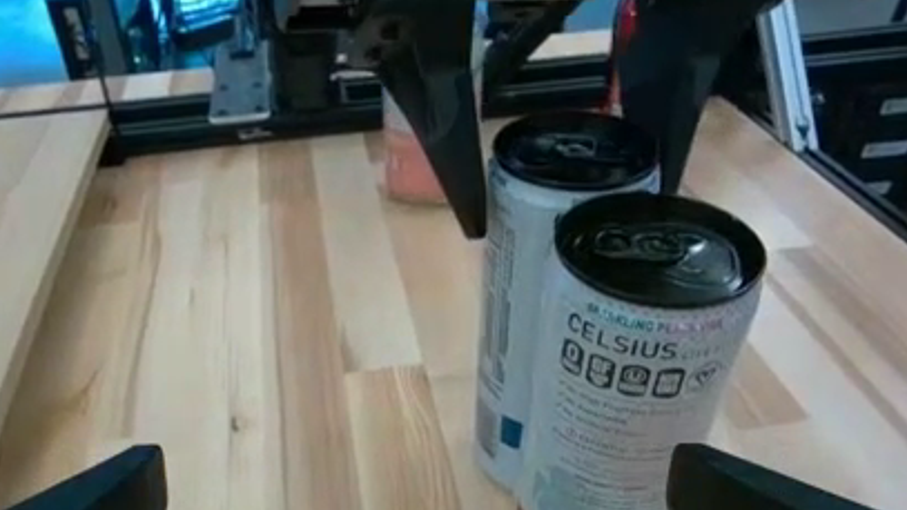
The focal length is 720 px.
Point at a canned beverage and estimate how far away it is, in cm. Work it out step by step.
Pixel: (654, 268)
Edge pixels: (536, 392), (712, 423)
Span in pixels = √((712 − 536)² + (423 − 392)²) = 179 px
Physical span ≈ 5.2 cm
Depth = focal length × physical span ÷ span in pixels = 720 × 5.2 ÷ 179 = 20.9 cm
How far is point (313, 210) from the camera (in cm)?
54.2
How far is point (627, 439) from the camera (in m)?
0.216
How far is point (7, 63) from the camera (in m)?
2.396
